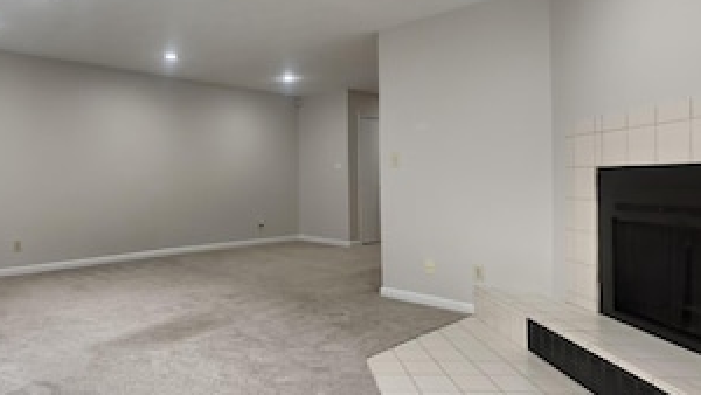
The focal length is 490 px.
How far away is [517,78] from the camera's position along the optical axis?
402cm

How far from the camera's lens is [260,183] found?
294 inches

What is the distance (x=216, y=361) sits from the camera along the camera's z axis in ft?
9.35

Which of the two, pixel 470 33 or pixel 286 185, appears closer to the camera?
pixel 470 33

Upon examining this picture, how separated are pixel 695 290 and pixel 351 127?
509cm

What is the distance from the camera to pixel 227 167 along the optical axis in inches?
273

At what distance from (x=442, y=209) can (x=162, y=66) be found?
12.0ft

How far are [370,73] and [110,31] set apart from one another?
343 cm

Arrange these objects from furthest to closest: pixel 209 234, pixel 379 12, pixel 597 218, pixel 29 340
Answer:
pixel 209 234, pixel 379 12, pixel 597 218, pixel 29 340

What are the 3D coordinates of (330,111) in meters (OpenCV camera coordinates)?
(-0.44, -1.35, 7.58)

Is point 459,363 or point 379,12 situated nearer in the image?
point 459,363

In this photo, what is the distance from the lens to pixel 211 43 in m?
4.71

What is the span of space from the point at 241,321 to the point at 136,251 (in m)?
2.93

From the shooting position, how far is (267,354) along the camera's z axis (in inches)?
119

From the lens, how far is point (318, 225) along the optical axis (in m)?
7.86

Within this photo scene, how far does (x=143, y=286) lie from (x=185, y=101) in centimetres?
286

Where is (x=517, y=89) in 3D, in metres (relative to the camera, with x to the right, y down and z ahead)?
(1.13, -0.82, 4.03)

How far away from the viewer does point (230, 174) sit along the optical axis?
6.99 metres

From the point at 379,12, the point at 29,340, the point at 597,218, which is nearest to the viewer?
the point at 29,340

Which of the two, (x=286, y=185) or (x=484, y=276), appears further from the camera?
(x=286, y=185)

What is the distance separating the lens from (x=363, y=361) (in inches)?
121

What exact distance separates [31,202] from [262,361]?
3628mm

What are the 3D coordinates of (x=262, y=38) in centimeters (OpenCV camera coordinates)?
(-93, -158, 467)
